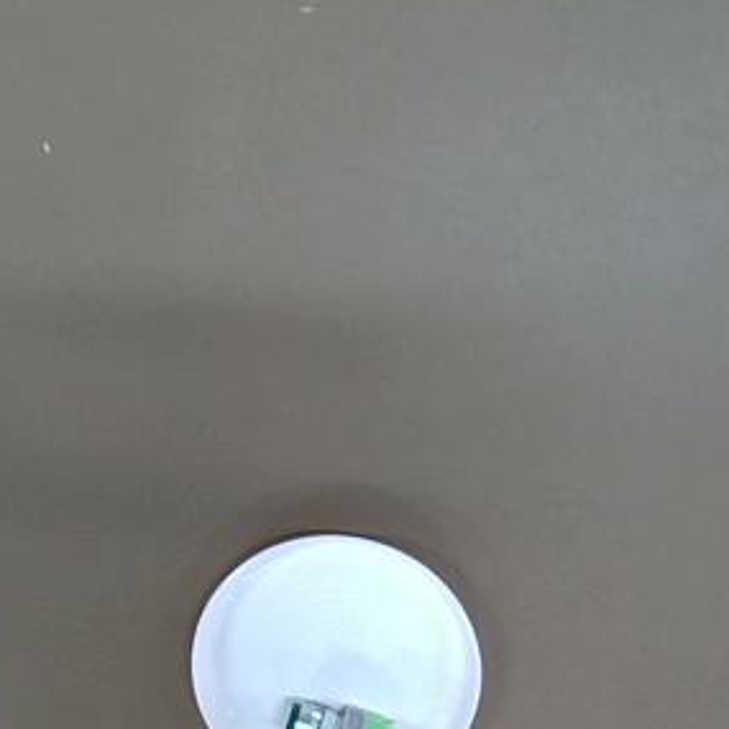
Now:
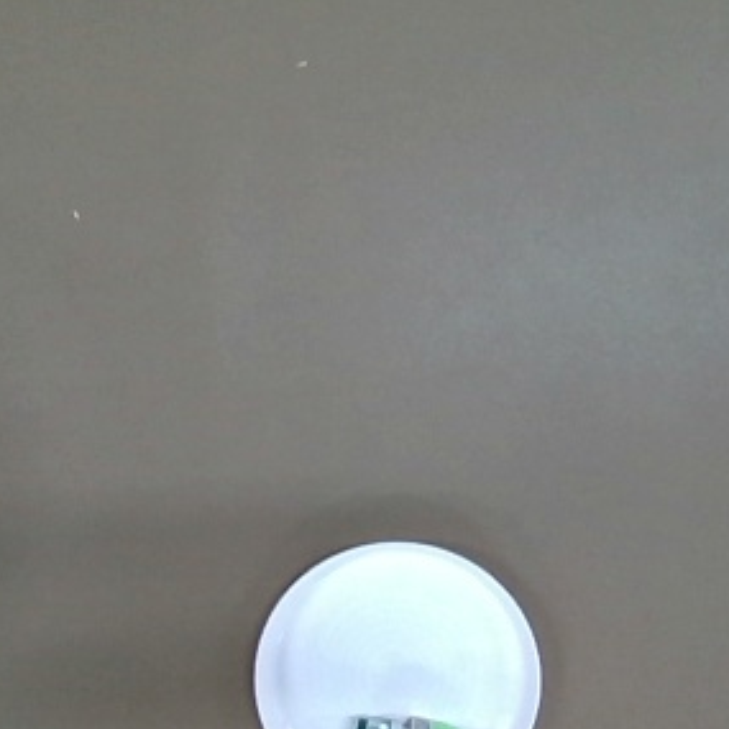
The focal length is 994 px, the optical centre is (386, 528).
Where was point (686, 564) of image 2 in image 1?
[645, 589]
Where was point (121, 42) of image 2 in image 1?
out of view
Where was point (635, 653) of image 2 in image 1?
[580, 670]
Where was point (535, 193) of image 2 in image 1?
[542, 184]
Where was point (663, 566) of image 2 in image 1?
[621, 589]
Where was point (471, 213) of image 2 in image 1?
[471, 198]
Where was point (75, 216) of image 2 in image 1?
[45, 147]
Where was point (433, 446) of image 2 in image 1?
[401, 439]
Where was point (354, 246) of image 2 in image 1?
[341, 218]
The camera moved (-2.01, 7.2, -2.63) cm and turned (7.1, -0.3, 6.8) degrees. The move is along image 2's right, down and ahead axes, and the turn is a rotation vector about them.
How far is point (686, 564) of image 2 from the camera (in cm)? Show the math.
Match in image 1: (645, 589)
Lens distortion: small
Without the rotation = (645, 589) rotated by (-7.1, 0.3, -6.8) degrees = (667, 682)
Disparity in y = 682 − 564 = 118 px
Pixels from centre = 682 − 528 = 154 px
Depth = (focal length × move down − pixels from centre × move ahead) ÷ disparity = (994 × 7.2 − 154 × (-2.63)) ÷ 118 = (7156.8 − (-405.02)) ÷ 118 = 7561.82 ÷ 118 = 64.1 cm
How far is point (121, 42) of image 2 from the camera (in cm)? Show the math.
Match in image 1: out of view, so can't triangulate
Estimated depth ≈ 60.1 cm
